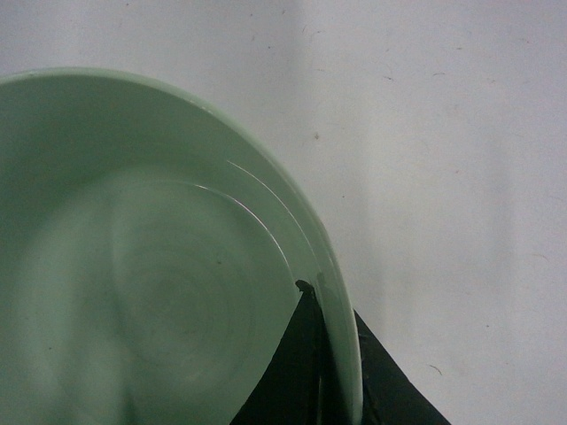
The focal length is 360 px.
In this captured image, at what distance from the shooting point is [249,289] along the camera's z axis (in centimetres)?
10.7

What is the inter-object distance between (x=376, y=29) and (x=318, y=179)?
5.7 centimetres

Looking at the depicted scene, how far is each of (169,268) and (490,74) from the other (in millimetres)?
125

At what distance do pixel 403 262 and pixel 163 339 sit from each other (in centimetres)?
8.3

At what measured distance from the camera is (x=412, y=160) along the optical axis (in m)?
0.121

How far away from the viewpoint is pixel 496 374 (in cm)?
11.9

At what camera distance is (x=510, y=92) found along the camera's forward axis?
0.121 metres

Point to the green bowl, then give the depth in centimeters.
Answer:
(160, 266), 11.0 centimeters

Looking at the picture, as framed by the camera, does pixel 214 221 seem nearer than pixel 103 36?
Yes

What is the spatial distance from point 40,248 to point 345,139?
105 millimetres

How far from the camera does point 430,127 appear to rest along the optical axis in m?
0.121

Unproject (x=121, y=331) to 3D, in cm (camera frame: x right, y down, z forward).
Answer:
(-5.4, 3.6, 11.2)

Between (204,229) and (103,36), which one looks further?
(103,36)

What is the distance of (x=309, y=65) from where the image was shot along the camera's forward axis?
0.407 ft

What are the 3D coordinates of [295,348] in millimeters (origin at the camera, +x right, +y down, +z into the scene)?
(1, 27, 73)

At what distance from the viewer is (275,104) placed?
0.124 m

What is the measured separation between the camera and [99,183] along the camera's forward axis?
10.3cm
